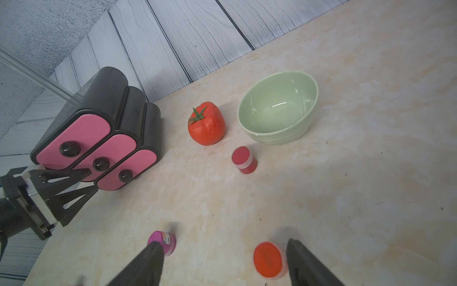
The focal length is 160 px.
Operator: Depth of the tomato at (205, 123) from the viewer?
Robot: 0.293 m
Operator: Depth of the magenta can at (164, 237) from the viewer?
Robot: 0.255 m
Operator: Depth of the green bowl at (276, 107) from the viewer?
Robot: 0.276 m
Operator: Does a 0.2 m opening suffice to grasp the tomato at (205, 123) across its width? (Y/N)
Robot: Y
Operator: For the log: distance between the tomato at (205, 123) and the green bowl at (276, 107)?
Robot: 0.129 m
